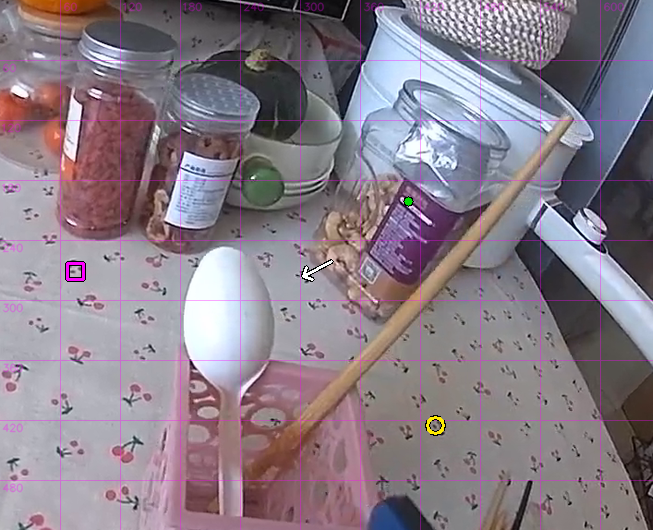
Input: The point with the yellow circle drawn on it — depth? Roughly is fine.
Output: 15 inches.
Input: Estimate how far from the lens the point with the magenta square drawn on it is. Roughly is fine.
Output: 14 inches.
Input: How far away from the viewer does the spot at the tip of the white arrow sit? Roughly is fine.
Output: 17 inches.
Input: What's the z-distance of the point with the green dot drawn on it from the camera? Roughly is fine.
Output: 15 inches.
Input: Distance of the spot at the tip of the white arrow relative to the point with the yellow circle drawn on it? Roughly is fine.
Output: 6 inches.
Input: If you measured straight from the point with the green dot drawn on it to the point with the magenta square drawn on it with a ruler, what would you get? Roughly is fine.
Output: 9 inches.
